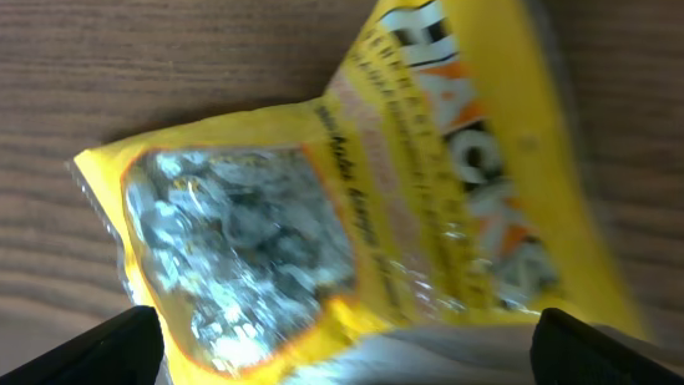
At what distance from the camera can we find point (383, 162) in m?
0.101

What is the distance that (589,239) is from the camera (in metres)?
0.142

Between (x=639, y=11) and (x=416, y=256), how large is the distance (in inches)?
4.67

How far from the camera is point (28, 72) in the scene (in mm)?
167

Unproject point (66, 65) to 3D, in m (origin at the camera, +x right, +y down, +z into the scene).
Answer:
(-0.114, -0.052, 0.165)

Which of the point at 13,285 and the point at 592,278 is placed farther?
the point at 13,285

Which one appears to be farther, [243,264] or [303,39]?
[303,39]

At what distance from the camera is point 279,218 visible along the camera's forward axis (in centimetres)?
12.2

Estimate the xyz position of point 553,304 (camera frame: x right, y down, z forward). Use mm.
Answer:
(59, 31, 112)

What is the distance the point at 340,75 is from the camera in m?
0.113

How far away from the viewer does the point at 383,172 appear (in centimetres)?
10.1

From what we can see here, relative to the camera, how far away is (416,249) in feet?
0.346

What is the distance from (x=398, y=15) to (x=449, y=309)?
0.268ft

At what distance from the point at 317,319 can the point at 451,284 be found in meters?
0.047

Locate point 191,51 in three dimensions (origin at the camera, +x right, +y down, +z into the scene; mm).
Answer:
(-59, -55, 158)

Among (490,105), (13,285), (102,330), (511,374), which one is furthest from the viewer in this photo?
(13,285)

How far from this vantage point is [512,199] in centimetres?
10.7

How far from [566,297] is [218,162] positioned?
10.8 centimetres

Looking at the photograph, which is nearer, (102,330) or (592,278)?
(102,330)

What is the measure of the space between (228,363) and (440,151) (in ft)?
0.315

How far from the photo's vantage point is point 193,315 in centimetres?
13.3

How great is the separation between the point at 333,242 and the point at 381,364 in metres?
0.061

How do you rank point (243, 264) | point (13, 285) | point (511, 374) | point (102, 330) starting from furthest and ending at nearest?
1. point (13, 285)
2. point (511, 374)
3. point (243, 264)
4. point (102, 330)
